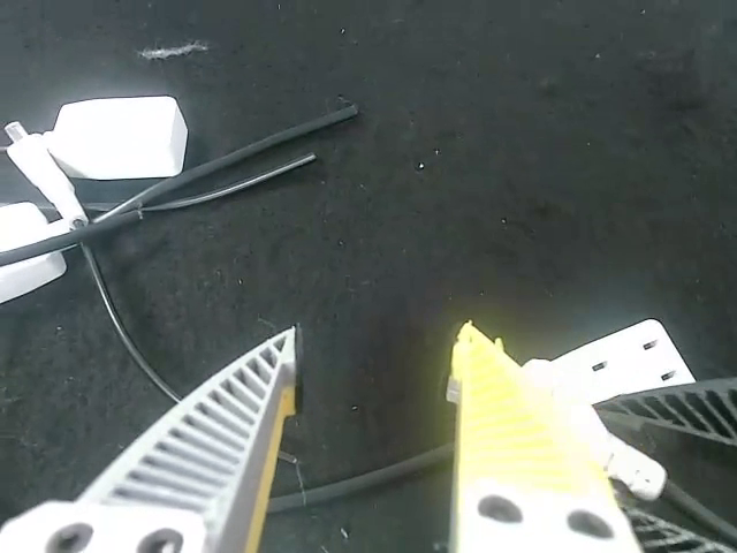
### How far from the spot at (420,96) is the spot at (180,422) (meters)?
0.22 metres

### I need to know which of the spot at (180,422) and the spot at (516,63) is farther from the camera.
the spot at (516,63)

### Which is further off, the spot at (652,335) or the spot at (712,280)?
the spot at (712,280)

### Give the depth of the spot at (351,80) relative to the camera. In meters, please.
0.26 metres

### please estimate depth for the spot at (245,165)
In meters, please.
0.24 metres

### Let me know the depth of the spot at (420,96). In meters, please.
0.26 metres

### Compute the norm of the vector from the spot at (516,63) to the spot at (712,280). In meters, please.
0.14 metres

